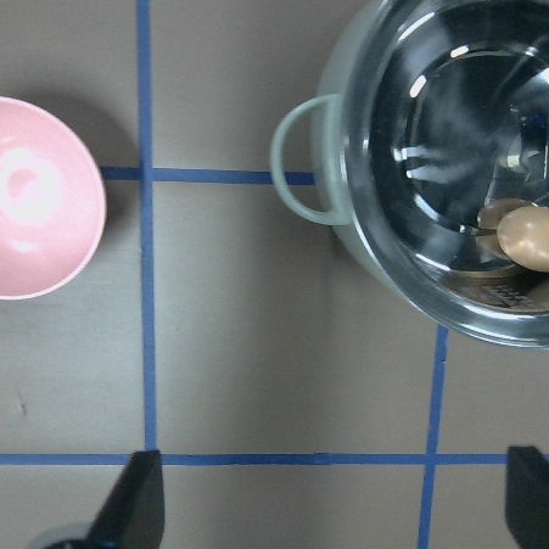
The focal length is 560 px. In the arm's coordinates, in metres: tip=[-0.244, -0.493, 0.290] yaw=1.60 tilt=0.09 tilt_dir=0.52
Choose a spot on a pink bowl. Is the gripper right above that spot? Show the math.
Pink bowl: pixel (3, 201)
Spot straight below the gripper: (285, 263)
Offset right in the image ~ -0.211 m
Offset up in the image ~ 0.052 m
Image right, in the arm's axes = (cos(yaw), sin(yaw)) = (cos(1.60), sin(1.60)) = (-0.029, 1.000)
Image up, in the arm's axes = (-sin(yaw), cos(yaw)) = (-1.000, -0.029)
Move = offset right * image right + offset up * image up = -0.211 * (-0.029, 1.000) + 0.052 * (-1.000, -0.029) = (-0.046, -0.213) m
Goal = tip + move = (-0.244, -0.493) + (-0.046, -0.213) = (-0.290, -0.706) m
Length of the move = sqrt((-0.046)**2 + (-0.213)**2) = 0.218 m
Lined up (within 0.02 m)? 0.218 >= 0.02, so no
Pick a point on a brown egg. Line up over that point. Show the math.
Brown egg: pixel (541, 239)
Spot straight below the gripper: (285, 263)
Offset right in the image ~ 0.167 m
Offset up in the image ~ 0.029 m
Image right, in the arm's axes = (cos(yaw), sin(yaw)) = (cos(1.60), sin(1.60)) = (-0.029, 1.000)
Image up, in the arm's axes = (-sin(yaw), cos(yaw)) = (-1.000, -0.029)
Move = offset right * image right + offset up * image up = 0.167 * (-0.029, 1.000) + 0.029 * (-1.000, -0.029) = (-0.034, 0.166) m
Goal = tip + move = (-0.244, -0.493) + (-0.034, 0.166) = (-0.278, -0.327) m
Length of the move = sqrt((-0.034)**2 + 0.166**2) = 0.169 m
Lined up before moving (within 0.02 m)? 0.169 >= 0.02, so no
